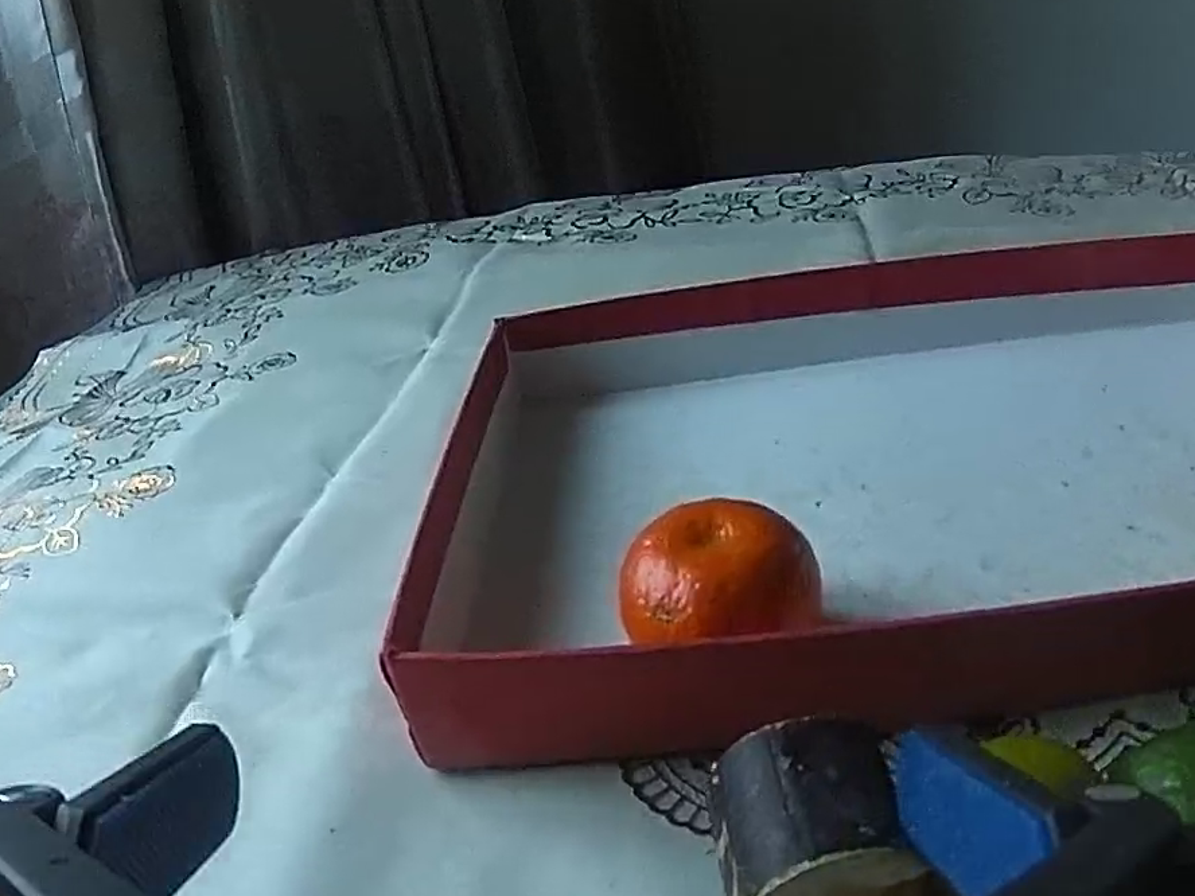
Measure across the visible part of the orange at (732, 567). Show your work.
Actual span: about 4.3 cm
Opposite edges: (618, 580), (816, 558)
Apparent span = sqrt((816 - 618)^2 + (580 - 558)^2) = 199 px
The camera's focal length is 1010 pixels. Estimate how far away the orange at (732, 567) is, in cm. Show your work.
Distance = focal length * actual span / apparent span = 1010 * 4.3 / 199 = 21.8 cm
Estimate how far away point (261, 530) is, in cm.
32.8
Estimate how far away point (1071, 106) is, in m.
1.036
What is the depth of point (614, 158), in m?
1.227
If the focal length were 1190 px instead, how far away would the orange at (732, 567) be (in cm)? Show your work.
Distance = focal length * actual span / apparent span = 1190 * 4.3 / 199 = 25.7 cm
